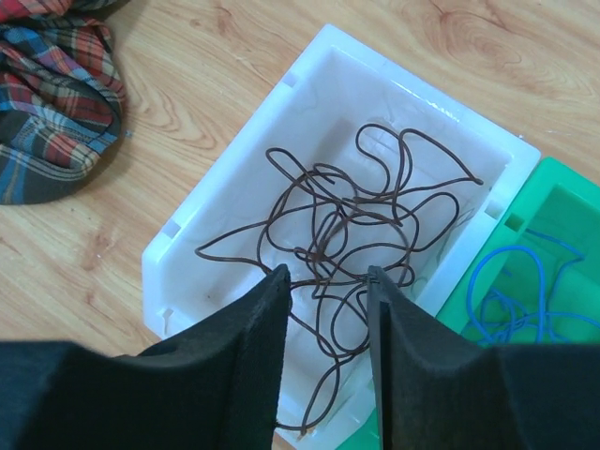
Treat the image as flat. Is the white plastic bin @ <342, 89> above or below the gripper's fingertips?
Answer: above
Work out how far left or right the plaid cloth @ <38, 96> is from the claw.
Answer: left: 18.9 cm
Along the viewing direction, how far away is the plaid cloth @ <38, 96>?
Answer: 25.2 cm
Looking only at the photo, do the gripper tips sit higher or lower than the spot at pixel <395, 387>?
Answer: higher
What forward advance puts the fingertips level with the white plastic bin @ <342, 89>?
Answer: 11.5 cm
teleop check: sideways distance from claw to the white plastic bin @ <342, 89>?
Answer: right: 0.4 cm
